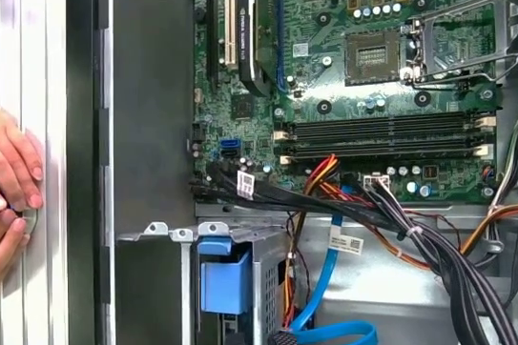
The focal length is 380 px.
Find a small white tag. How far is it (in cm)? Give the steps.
Location: (342, 243)
Edge pixels: (329, 236), (363, 244)
Size in pixels = sqrt((363 - 329)**2 + (244 - 236)**2) = 35 px
Physical size ~ 2.4 cm
Distance from the camera = focal length * physical size / size in pixels = 380 * 2.4 / 35 = 26.1 cm
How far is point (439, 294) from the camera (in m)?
0.303
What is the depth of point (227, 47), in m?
0.332
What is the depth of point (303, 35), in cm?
32.2
